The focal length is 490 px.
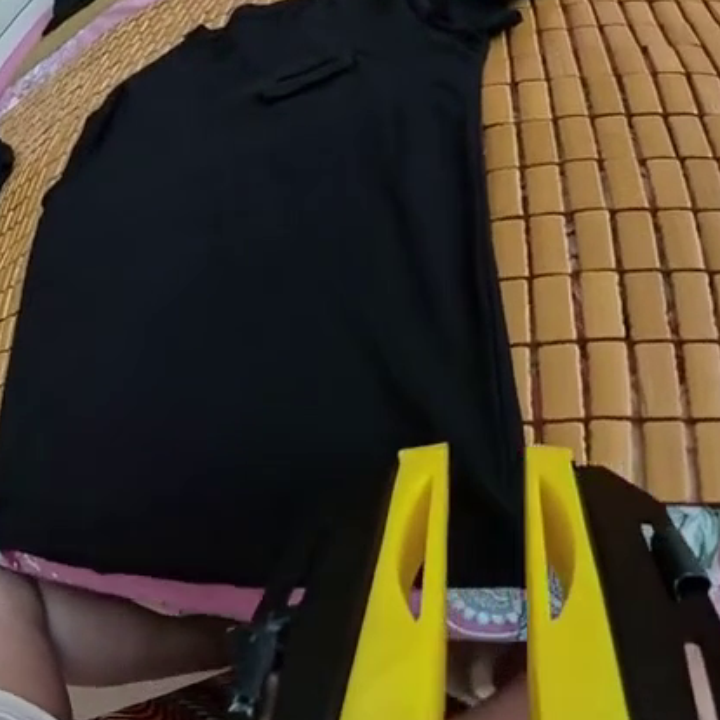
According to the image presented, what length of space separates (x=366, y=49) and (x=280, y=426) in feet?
1.019

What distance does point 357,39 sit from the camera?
0.384 m

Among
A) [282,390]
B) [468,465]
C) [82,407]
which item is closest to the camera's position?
[468,465]

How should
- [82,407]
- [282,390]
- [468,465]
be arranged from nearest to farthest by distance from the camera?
[468,465]
[282,390]
[82,407]

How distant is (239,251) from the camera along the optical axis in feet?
1.085

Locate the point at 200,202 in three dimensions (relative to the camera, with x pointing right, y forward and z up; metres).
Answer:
(-0.126, 0.373, 0.122)

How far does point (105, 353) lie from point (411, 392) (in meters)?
0.254

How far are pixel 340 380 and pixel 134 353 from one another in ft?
0.574

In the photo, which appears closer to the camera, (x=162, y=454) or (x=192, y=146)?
(x=162, y=454)

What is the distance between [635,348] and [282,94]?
1.128ft

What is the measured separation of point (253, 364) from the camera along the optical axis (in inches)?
11.48

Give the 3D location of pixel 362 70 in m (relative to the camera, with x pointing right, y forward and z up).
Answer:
(-0.009, 0.358, 0.227)

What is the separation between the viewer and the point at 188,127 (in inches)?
16.98

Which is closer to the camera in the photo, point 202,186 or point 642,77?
point 642,77

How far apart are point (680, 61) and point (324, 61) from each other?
276mm

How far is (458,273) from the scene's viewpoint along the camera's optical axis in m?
0.253

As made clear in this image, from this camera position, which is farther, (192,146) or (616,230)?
(192,146)

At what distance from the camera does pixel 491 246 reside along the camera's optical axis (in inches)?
9.86

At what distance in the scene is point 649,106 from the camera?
0.249m

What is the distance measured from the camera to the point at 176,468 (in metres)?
0.295

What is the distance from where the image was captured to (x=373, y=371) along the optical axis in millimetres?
254

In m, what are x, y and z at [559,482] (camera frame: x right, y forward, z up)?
(0.040, 0.090, -0.024)

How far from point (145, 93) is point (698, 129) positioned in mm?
554
